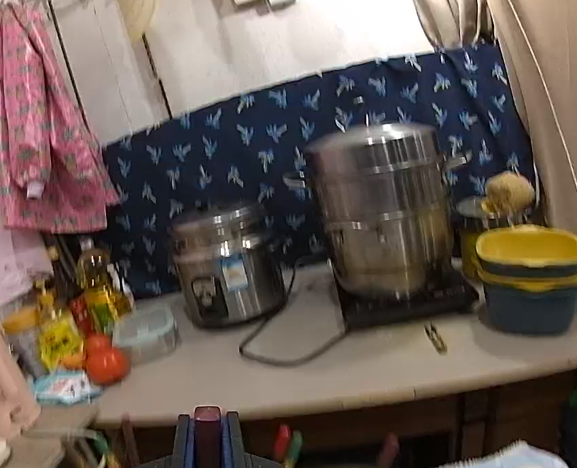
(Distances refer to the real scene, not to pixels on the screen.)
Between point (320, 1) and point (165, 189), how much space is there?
0.738 m

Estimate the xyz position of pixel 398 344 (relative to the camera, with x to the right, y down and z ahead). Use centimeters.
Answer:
(20.6, 19.3, 73.7)

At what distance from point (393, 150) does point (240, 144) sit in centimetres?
51.1

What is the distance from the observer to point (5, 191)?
3.060 feet

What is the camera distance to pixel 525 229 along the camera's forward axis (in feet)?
2.551

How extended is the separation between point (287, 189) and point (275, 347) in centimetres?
47.9

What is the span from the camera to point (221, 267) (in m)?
0.905

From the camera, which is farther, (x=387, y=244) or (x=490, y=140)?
(x=490, y=140)

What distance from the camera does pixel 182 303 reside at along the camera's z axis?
1.186 meters

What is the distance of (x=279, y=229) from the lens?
1.190m

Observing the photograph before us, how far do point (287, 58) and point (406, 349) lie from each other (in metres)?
0.875

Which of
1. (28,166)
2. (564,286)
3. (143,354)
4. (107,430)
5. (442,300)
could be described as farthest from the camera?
(28,166)

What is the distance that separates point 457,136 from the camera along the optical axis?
41.03 inches

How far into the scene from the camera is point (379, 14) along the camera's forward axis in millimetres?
1125

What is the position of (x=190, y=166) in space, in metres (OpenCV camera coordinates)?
(-0.266, -0.196, 1.154)

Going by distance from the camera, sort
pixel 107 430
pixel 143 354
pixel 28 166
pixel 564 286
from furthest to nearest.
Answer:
pixel 28 166 → pixel 143 354 → pixel 107 430 → pixel 564 286

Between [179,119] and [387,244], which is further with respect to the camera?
[179,119]

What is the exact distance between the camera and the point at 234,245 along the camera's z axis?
916mm

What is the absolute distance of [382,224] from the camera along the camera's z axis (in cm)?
76.2

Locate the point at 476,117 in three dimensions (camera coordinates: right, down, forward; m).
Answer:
(0.496, -0.323, 1.004)

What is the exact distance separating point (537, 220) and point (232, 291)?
0.806 meters

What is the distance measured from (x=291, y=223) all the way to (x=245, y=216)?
0.863ft

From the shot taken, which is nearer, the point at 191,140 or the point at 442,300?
the point at 442,300
